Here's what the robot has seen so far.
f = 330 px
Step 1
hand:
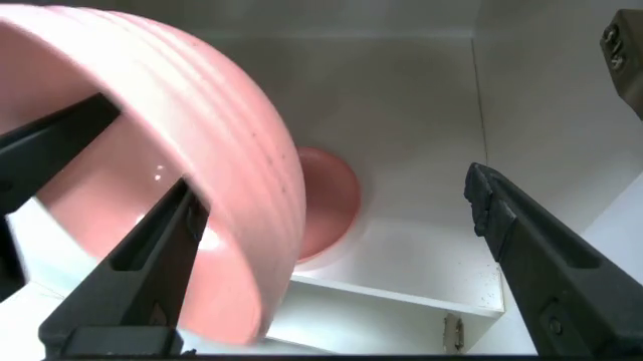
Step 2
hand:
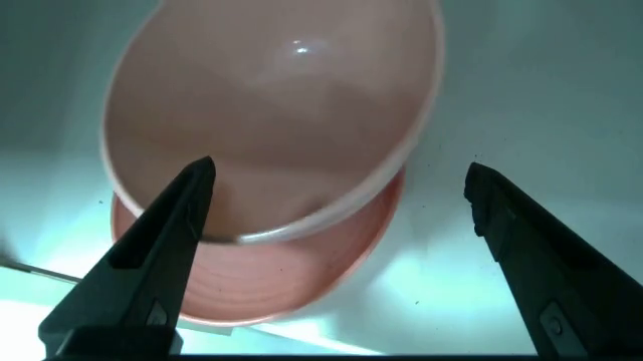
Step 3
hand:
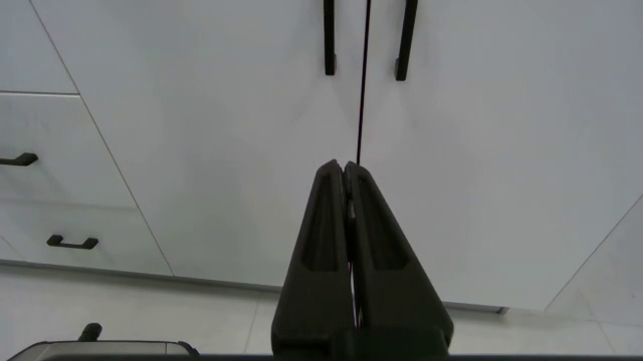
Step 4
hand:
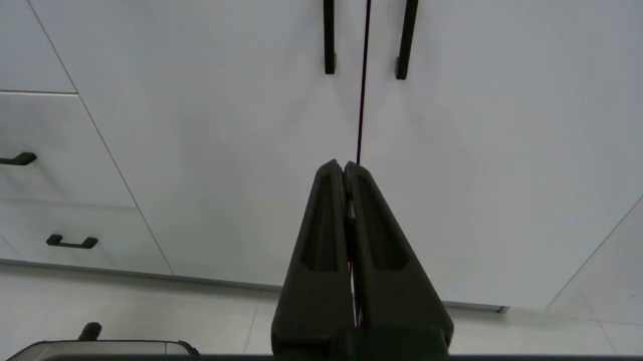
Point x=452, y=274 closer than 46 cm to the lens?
no
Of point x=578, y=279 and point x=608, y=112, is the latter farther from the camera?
no
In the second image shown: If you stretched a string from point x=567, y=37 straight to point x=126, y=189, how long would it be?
24.0 cm
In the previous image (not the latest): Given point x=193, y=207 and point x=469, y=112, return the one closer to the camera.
point x=469, y=112
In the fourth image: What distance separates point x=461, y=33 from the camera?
32.9 cm
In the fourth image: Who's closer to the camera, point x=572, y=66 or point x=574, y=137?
point x=572, y=66
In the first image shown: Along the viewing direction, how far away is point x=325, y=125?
44.2 cm
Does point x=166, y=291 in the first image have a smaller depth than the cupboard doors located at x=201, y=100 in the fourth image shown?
yes
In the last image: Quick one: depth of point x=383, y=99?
38.7 cm
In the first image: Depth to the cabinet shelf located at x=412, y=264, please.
31.1 cm
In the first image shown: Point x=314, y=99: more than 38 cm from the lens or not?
yes
